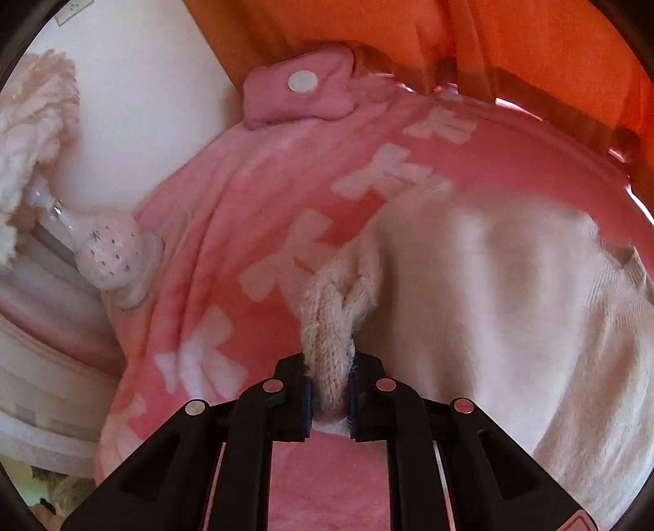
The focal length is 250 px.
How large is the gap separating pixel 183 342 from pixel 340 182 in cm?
24.6

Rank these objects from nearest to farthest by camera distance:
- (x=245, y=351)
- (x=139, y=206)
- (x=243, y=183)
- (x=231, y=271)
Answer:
(x=245, y=351) < (x=231, y=271) < (x=243, y=183) < (x=139, y=206)

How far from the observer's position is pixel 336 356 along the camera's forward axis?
96 mm

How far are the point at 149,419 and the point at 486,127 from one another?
567 millimetres

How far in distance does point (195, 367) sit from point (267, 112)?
42.3cm

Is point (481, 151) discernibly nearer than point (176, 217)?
Yes

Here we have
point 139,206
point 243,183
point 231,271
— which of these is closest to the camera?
point 231,271

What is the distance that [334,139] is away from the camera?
334mm

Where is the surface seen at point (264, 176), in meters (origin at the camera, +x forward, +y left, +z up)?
(0.320, 0.083, 0.137)

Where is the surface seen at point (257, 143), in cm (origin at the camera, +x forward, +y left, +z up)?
(37.4, 11.5, 22.4)

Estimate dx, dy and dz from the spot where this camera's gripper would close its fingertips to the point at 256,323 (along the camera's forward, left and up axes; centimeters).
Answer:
(8.4, 6.2, -0.6)

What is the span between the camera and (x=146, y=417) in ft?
0.59

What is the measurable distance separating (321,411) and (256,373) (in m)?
0.12

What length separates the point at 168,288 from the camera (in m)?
0.26

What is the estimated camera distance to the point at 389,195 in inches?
9.89

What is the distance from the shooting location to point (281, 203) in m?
0.29

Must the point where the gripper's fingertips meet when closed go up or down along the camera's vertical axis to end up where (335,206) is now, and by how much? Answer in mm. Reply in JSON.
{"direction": "up", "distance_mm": 112}

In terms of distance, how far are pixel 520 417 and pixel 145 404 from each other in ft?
1.09

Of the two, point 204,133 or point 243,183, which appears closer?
point 243,183

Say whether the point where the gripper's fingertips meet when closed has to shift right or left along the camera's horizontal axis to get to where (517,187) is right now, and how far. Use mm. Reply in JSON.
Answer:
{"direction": "right", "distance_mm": 217}

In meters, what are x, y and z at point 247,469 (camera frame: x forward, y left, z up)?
(0.045, 0.019, -0.047)

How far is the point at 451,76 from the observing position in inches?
10.98

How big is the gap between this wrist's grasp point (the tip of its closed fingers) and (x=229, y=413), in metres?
0.07

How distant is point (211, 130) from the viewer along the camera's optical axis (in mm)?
460

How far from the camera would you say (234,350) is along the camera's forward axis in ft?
0.67

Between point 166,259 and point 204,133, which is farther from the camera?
point 204,133
